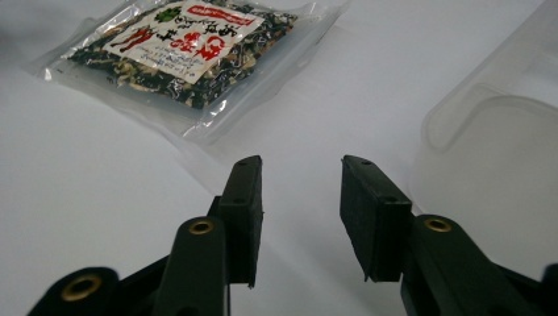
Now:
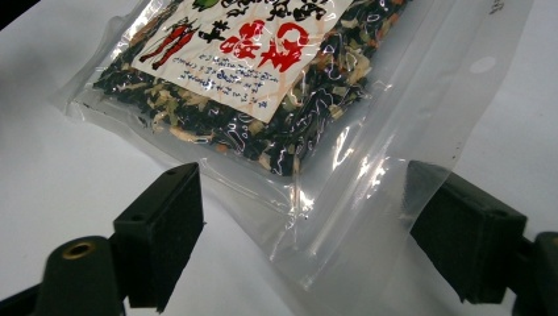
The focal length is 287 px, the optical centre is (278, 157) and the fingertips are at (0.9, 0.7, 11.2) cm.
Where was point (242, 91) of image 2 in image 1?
[181, 67]
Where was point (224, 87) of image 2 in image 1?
[169, 64]
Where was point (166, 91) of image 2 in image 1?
[129, 64]
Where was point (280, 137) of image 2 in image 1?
[199, 91]
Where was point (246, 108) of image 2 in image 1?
[182, 76]
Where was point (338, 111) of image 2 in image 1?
[234, 81]
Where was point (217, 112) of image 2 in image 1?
[163, 77]
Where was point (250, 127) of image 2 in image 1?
[183, 85]
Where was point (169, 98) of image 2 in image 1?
[131, 68]
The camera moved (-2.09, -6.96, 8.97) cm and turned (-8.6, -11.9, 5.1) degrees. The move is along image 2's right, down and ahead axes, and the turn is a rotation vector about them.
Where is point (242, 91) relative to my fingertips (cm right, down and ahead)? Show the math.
Same point in image 1: (181, 67)
Lens distortion: small
With the camera's turn undone = (181, 67) rotated by (8.6, 11.9, -5.1) degrees = (231, 30)
Parallax in y = 30 - 91 = -61 px
Pixels from centre = 30 - 157 = -127 px
Depth = (focal length * move down - pixels from centre * move ahead) / parallax = (287 * (-6.96) - (-127) * 8.97) / (-61) = (-1997.52 - (-1139.19)) / (-61) = -858.33 / (-61) = 14.1 cm
Right of the camera = (x - centre x) * depth / focal length = (242 - 278) * 14.1 / 287 = -1.8 cm
Down from the camera = (y - centre y) * depth / focal length = (91 - 157) * 14.1 / 287 = -3.2 cm
Offset = (right, down, depth) - fingertips = (-1.8, -3.2, 14.1) - (0.9, 0.7, 11.2) = (-2.7, -3.9, 2.9) cm
If I closed now, would that point be between the fingertips? no
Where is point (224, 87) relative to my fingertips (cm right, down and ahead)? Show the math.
Same point in image 1: (169, 64)
Lens distortion: small
With the camera's turn undone = (169, 64) rotated by (8.6, 11.9, -5.1) degrees = (219, 28)
Parallax in y = 28 - 87 = -59 px
Pixels from centre = 28 - 157 = -129 px
Depth = (focal length * move down - pixels from centre * move ahead) / parallax = (287 * (-6.96) - (-129) * 8.97) / (-59) = (-1997.52 - (-1157.13)) / (-59) = -840.39 / (-59) = 14.2 cm
Right of the camera = (x - centre x) * depth / focal length = (224 - 278) * 14.2 / 287 = -2.7 cm
Down from the camera = (y - centre y) * depth / focal length = (87 - 157) * 14.2 / 287 = -3.5 cm
Offset = (right, down, depth) - fingertips = (-2.7, -3.5, 14.2) - (0.9, 0.7, 11.2) = (-3.6, -4.2, 3.0) cm
If I closed now, would that point be between the fingertips? no
